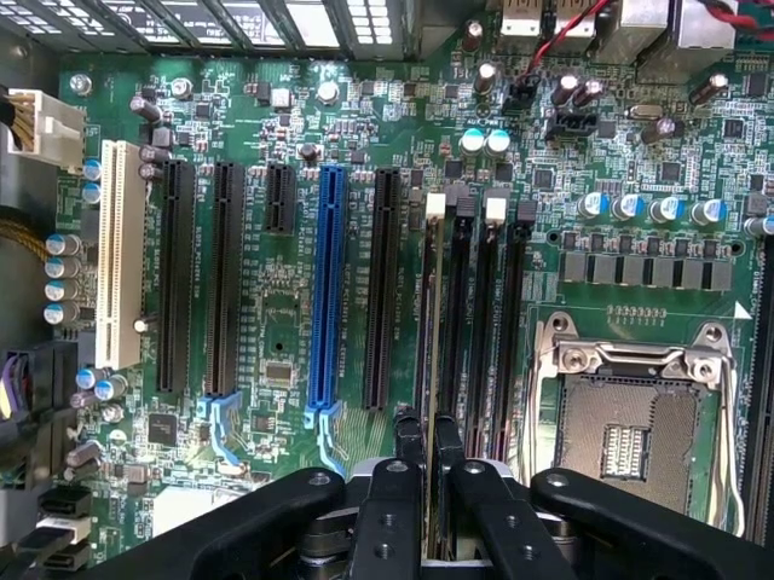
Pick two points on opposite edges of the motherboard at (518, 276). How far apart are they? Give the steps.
True size ≈ 26.7 cm
Endpoints: (68, 298), (764, 265)
Apparent size = sqrt((764 - 68)^2 + (298 - 265)^2) = 697 px
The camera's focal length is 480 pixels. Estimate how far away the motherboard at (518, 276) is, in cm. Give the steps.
Depth = focal length * true size / apparent size = 480 * 26.7 / 697 = 18.4 cm
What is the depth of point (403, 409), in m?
0.185
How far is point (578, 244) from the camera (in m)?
0.177
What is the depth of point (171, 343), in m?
0.183
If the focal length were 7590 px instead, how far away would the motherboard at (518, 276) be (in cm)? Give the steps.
Depth = focal length * true size / apparent size = 7590 * 26.7 / 697 = 290.8 cm
